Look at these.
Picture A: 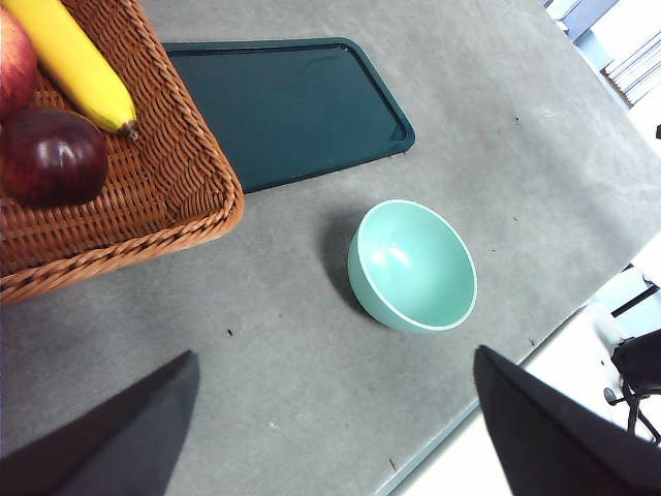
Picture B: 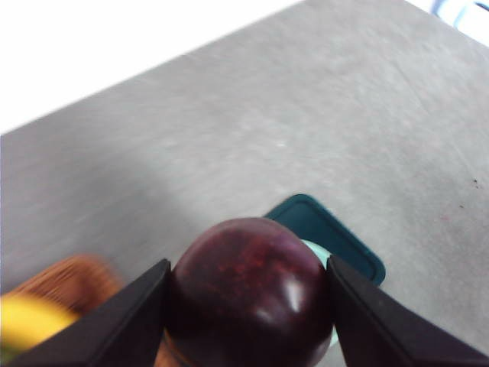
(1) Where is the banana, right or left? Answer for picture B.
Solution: left
